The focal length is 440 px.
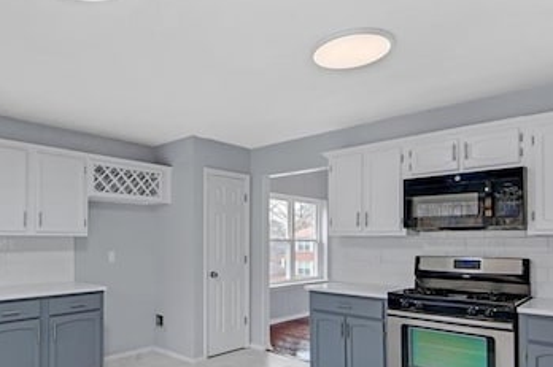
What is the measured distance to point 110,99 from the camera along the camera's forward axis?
134 inches

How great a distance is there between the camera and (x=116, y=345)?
4.34 m

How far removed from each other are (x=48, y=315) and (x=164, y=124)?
6.57 feet

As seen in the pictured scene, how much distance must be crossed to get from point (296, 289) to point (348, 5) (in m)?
5.26

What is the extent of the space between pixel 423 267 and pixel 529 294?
28.9 inches

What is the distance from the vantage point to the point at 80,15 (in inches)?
85.8

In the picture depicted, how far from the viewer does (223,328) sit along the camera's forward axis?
4685 mm

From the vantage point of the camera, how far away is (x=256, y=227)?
5159mm

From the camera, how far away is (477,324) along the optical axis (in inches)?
122

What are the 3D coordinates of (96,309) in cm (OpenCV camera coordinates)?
(-157, 109, 357)

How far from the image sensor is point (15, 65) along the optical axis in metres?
2.71

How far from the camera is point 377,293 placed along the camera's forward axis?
3.67 meters

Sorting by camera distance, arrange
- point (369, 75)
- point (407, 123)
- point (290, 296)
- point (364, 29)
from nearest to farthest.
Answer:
point (364, 29) → point (369, 75) → point (407, 123) → point (290, 296)

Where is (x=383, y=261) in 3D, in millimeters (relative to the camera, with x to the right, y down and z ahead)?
(942, 732, 4212)

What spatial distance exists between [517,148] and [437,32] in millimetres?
1236

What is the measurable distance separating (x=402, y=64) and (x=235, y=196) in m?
2.47

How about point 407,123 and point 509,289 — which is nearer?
point 509,289

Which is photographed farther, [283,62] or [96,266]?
[96,266]

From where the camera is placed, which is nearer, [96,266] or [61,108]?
[61,108]

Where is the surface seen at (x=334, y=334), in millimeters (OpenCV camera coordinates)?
(470, 1288, 3761)

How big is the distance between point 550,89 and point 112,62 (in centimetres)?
307

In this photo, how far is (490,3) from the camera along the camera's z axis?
242 centimetres

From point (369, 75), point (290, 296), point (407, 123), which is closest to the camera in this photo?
point (369, 75)
